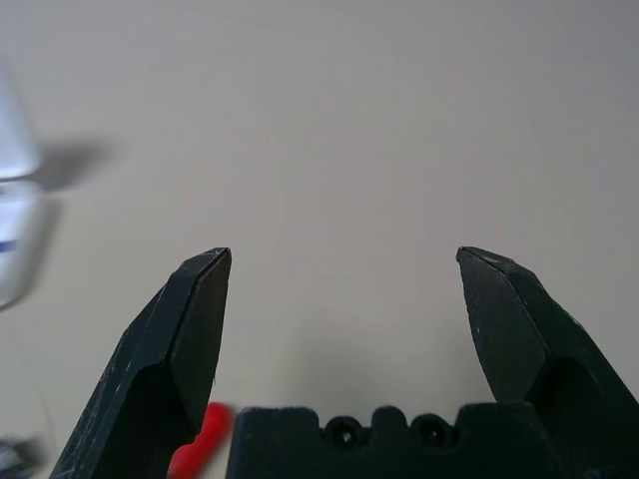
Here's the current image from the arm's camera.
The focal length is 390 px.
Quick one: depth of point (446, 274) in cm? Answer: Depth: 23.1 cm.
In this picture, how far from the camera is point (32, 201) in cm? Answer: About 26.1 cm.
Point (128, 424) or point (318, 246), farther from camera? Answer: Point (318, 246) is further away.
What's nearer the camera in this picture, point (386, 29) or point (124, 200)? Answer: Should be point (124, 200).
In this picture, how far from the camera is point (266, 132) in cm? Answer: Its depth is about 31.0 cm.
